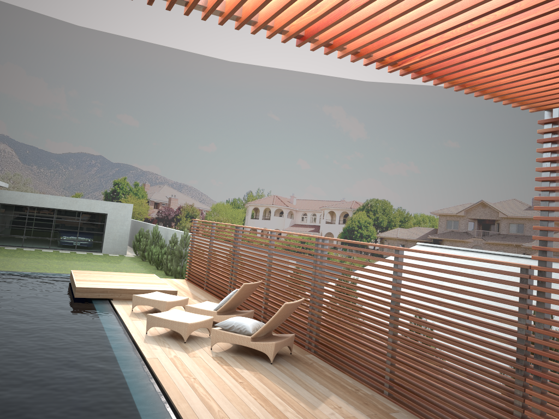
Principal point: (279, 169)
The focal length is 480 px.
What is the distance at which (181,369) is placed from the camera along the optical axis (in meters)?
5.83

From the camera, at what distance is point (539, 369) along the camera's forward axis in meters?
4.01

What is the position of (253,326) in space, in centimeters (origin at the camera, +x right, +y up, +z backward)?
(-38, -223, -684)

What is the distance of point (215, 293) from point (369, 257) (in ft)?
19.8

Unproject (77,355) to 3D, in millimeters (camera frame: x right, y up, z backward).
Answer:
(-2507, -2312, -5979)

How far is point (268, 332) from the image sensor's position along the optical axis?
6.96m

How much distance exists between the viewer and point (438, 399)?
4.88 meters

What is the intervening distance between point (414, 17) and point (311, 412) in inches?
158

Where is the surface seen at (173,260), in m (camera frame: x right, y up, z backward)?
(-3.88, -3.35, -17.63)

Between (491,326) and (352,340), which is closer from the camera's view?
(491,326)

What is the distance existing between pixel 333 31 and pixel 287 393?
13.5ft

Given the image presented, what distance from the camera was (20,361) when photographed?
18.2ft

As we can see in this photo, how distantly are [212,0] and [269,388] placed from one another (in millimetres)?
4396

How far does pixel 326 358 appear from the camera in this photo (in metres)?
6.92

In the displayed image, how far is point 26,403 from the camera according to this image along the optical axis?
14.5 feet

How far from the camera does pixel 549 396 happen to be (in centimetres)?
391

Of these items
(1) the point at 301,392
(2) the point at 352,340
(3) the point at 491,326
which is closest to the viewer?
(3) the point at 491,326

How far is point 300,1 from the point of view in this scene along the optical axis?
9.12 ft

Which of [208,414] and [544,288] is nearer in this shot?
[544,288]

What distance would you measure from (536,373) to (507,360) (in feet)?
1.00

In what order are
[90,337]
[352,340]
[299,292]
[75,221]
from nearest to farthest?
1. [352,340]
2. [90,337]
3. [299,292]
4. [75,221]

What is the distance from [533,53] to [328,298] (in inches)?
189

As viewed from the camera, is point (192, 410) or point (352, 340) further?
point (352, 340)
